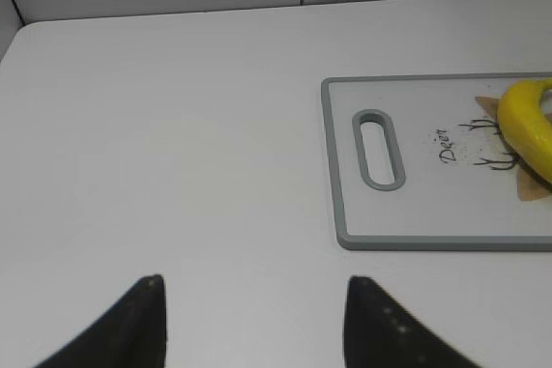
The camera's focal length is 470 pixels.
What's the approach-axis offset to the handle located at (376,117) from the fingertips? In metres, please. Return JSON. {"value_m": 0.393}
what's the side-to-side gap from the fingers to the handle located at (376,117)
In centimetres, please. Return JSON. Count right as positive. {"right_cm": 13.2}
